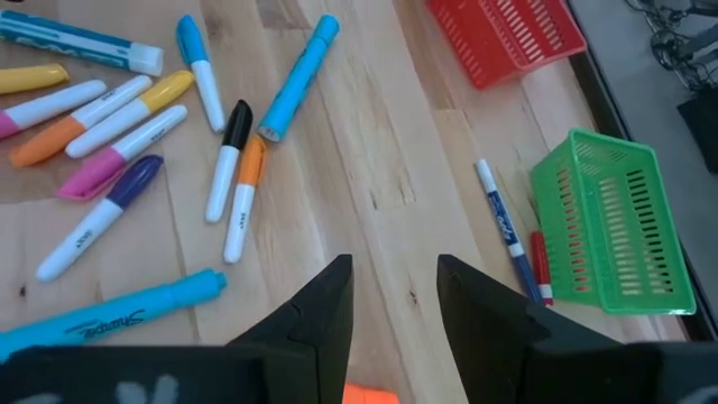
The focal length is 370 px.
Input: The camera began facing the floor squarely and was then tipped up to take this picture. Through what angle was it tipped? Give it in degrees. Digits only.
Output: 27
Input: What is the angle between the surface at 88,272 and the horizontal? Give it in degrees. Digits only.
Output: 0
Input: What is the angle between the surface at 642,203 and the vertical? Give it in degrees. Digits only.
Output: 8
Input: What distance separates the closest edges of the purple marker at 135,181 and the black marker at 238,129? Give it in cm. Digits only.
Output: 3
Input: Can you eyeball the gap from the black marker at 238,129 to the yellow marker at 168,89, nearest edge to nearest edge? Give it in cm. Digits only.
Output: 3
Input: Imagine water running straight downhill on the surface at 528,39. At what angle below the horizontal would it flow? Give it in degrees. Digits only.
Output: 73
